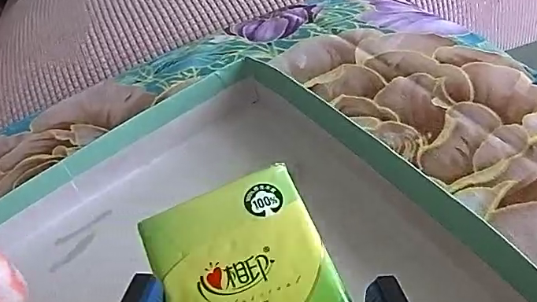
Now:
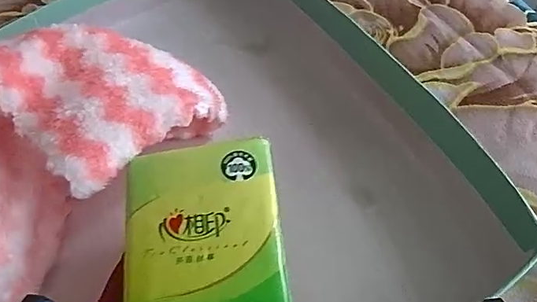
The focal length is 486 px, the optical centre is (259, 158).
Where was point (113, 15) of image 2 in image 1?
[144, 154]
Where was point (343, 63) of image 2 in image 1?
[377, 183]
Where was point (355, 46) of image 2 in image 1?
[386, 166]
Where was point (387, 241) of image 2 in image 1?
out of view
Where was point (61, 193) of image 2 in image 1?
out of view
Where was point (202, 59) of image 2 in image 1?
hidden
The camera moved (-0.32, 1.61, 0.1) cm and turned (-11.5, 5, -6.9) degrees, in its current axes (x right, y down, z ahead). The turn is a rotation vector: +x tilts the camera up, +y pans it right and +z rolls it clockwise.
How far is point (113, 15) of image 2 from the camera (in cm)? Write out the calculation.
In image 1: (144, 154)
Lens distortion: too large to triangulate
Estimated depth ≈ 24.7 cm
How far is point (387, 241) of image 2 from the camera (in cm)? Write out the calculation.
In image 1: out of view, so can't triangulate
Estimated depth ≈ 16.6 cm
